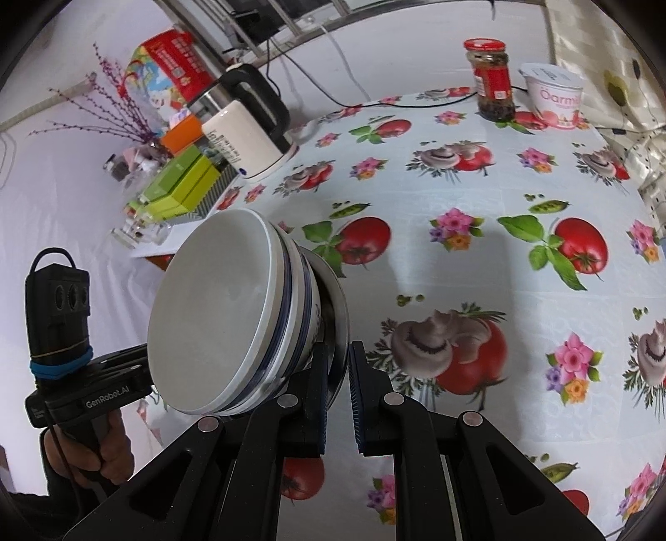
pixel (238, 423) depth estimate - 6.7 centimeters
pixel (398, 384) to pixel (378, 414) straight line - 13.5 centimeters
farther of pixel (398, 384) and pixel (386, 390) - pixel (398, 384)
pixel (489, 272) distance to camera - 19.9 centimeters
nearer to lens (pixel (378, 414) / pixel (190, 132)) - pixel (378, 414)
pixel (190, 132) → pixel (324, 254) length - 62.4 centimeters
